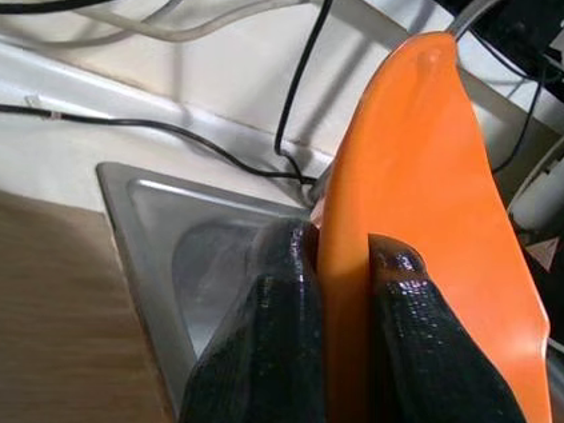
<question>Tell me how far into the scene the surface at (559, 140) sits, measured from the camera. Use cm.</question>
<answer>about 76.0cm</answer>
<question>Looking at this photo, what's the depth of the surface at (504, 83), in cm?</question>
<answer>about 64.8cm</answer>
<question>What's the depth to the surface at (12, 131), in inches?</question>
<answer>about 15.4in</answer>
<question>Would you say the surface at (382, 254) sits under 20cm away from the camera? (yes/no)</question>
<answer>yes</answer>
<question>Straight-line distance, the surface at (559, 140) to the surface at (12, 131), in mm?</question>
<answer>about 699mm</answer>
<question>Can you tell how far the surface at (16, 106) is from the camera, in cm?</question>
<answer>about 40.9cm</answer>
